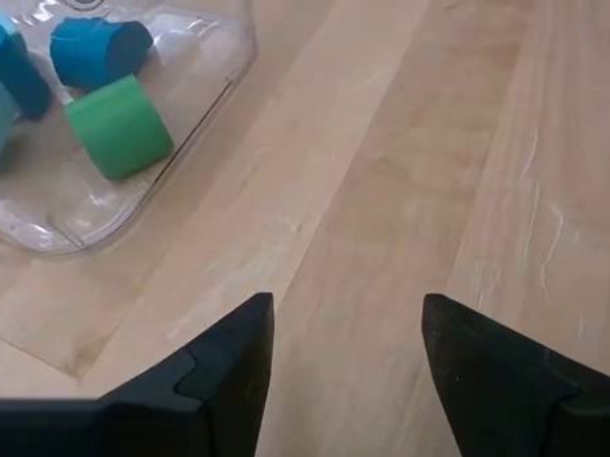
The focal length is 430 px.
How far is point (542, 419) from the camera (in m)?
0.06
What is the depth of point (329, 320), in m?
0.13
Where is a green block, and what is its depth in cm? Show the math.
Position in the image: (112, 117)
Edge pixels: (98, 89), (140, 168)
Span in the image = √((140 - 98)² + (168 - 89)²) = 89 px
True span ≈ 3.2 cm
Distance from the camera = focal length · true span / span in the image = 430 · 3.2 / 89 = 15.5 cm
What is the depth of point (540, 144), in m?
0.16
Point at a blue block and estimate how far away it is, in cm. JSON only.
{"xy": [97, 47], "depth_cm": 18.5}
